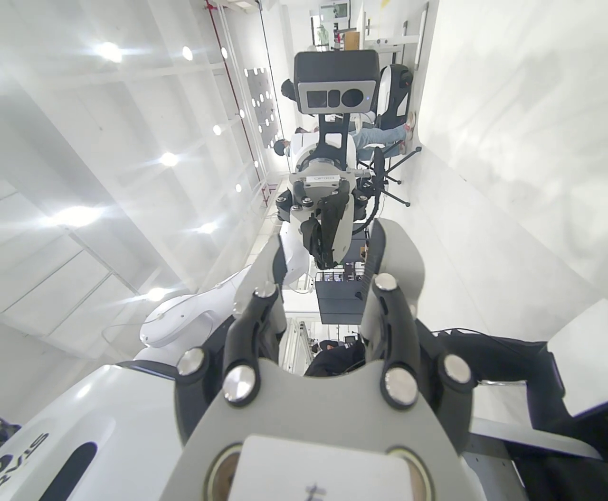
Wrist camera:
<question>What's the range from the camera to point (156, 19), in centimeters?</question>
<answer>393.4 cm</answer>
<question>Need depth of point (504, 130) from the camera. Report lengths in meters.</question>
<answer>0.206 m</answer>
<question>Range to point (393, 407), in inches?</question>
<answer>2.2 in</answer>
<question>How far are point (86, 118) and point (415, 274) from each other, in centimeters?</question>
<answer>480.5 cm</answer>
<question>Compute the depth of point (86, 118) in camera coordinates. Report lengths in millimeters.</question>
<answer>3021 mm</answer>
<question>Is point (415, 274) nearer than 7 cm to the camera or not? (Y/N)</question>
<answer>N</answer>
